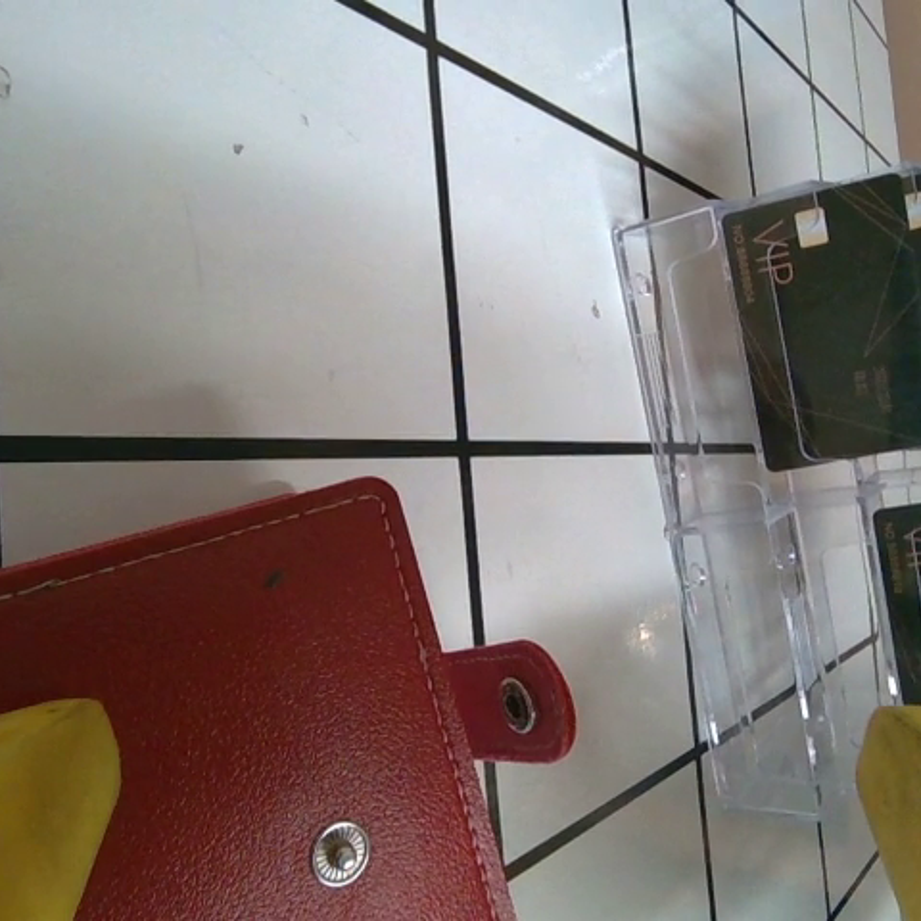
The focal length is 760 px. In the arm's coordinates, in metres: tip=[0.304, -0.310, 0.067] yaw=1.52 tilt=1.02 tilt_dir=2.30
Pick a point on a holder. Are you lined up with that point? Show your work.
Holder: at (194, 672)
Spot straight below the gripper: (346, 719)
Gap right in the image ≈ -0.021 m
Gap up in the image ≈ 0.008 m
Image right, in the arm's axes = (cos(yaw), sin(yaw)) = (cos(1.52), sin(1.52)) = (0.051, 0.999)
Image up, in the arm's axes = (-sin(yaw), cos(yaw)) = (-0.999, 0.051)
Move = gap right × image right + gap up × image up = -0.021 × (0.051, 0.999) + 0.008 × (-0.999, 0.051) = (-0.009, -0.021) m
Goal = tip + move = (0.304, -0.310) + (-0.009, -0.021) = (0.295, -0.331) m
Distance to move = √((-0.009)² + (-0.021)²) = 0.023 m
Lined up (within 0.02 m)? 0.023 ≥ 0.02, so no
